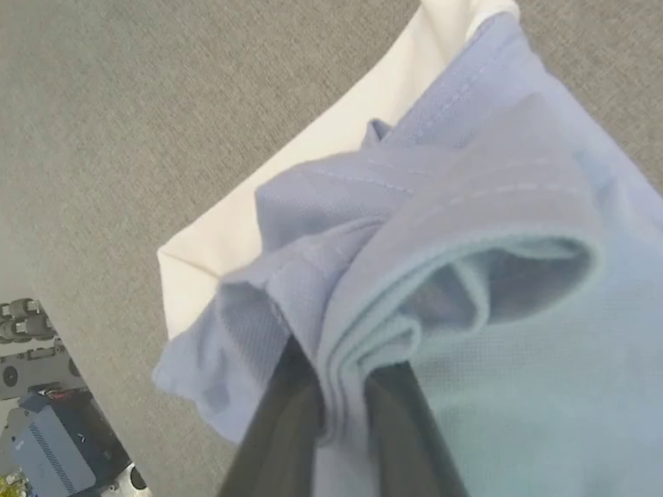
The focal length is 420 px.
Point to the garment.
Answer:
[549,341]

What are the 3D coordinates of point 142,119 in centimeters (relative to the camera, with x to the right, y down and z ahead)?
(-8.7, -5.9, 19.7)

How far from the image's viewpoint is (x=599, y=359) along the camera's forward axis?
0.405ft

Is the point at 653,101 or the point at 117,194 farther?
the point at 117,194

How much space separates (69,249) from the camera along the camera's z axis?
21.1cm

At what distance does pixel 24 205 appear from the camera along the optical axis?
0.225m

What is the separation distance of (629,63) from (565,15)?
2.7cm

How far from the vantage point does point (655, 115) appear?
13.8 cm

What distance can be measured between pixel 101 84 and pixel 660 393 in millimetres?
259

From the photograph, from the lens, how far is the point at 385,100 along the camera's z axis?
0.159 metres

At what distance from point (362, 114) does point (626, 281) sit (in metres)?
0.103

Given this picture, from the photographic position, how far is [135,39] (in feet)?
0.663

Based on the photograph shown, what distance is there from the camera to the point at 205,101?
0.186 m

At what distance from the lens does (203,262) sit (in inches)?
6.91

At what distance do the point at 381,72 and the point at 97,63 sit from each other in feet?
0.477

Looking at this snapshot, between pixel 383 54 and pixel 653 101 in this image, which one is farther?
pixel 383 54

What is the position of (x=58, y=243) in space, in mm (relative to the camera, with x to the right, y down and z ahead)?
(-139, -2, 214)

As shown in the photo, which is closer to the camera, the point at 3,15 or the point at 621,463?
the point at 621,463
